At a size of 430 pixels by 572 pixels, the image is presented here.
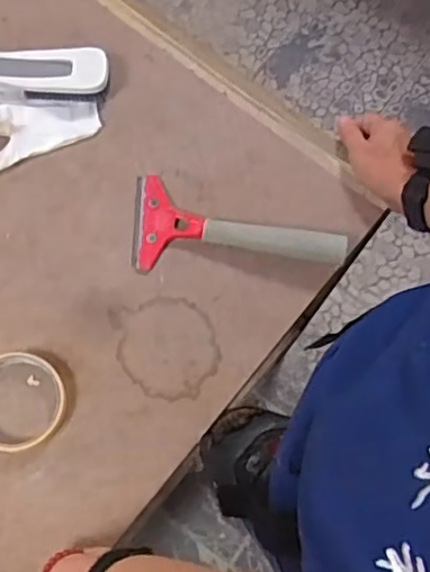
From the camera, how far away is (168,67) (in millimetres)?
736

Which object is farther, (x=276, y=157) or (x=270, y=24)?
(x=270, y=24)

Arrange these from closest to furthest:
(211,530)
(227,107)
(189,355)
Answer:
1. (189,355)
2. (227,107)
3. (211,530)

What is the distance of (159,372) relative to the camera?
2.080ft

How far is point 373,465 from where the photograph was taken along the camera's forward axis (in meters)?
0.276

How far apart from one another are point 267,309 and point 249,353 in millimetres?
48

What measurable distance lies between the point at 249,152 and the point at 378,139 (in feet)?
0.430

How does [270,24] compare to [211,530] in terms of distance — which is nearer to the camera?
[211,530]

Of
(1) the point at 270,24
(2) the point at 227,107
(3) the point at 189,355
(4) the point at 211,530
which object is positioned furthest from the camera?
(1) the point at 270,24

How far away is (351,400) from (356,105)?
147.2 cm

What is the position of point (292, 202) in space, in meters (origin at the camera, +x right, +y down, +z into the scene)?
(0.078, -0.085, 0.693)

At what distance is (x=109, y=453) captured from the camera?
608 millimetres

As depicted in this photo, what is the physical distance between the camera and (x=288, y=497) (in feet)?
1.586

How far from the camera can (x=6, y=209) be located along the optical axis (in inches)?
26.22

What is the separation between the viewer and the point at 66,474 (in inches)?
23.61

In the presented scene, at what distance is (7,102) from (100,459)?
1.226ft

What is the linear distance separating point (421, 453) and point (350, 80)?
157.5cm

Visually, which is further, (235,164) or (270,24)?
(270,24)

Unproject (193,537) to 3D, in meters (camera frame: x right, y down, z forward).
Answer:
(-0.044, 0.495, 1.330)

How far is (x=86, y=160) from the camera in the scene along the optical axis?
2.259ft

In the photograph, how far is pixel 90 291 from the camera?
2.136 feet

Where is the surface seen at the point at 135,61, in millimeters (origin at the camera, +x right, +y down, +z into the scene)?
(-87, -247, 734)

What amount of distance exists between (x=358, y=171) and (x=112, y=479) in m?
0.386
